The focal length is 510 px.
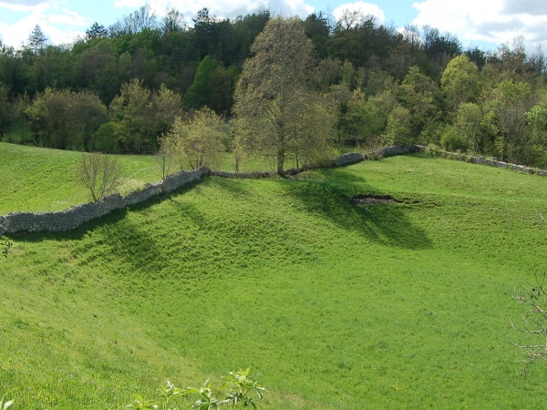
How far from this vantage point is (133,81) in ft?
243

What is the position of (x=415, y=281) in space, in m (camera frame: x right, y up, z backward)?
(7.76, -4.19, -28.55)

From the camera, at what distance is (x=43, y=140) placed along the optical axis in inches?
2637

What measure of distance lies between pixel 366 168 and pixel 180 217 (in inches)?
997

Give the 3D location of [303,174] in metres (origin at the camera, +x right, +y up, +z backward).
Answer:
(2.60, 2.74, -45.80)

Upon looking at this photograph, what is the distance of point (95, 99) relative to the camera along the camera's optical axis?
67.3 metres

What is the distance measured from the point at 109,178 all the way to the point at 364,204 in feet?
63.5

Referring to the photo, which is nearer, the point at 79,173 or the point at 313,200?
the point at 79,173

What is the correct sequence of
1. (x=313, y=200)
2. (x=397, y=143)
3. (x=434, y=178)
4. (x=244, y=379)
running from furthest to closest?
(x=397, y=143) → (x=434, y=178) → (x=313, y=200) → (x=244, y=379)

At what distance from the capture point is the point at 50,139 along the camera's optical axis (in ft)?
217

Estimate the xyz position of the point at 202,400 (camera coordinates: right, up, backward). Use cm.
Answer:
(-55, -151, -391)

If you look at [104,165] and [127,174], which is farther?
[127,174]

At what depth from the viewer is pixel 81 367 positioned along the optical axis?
12.1 m

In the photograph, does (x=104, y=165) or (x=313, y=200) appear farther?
(x=313, y=200)

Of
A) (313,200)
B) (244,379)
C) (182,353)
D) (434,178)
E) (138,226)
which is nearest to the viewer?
(244,379)

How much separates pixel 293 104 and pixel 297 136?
2.67 metres

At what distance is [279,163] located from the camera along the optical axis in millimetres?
44313

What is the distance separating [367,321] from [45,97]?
191ft

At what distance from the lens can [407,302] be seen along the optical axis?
25709 millimetres

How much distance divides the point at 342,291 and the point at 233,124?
26782 mm

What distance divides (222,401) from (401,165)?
52688mm

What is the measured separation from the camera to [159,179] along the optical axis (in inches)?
1488

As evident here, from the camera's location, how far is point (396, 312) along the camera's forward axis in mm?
24223
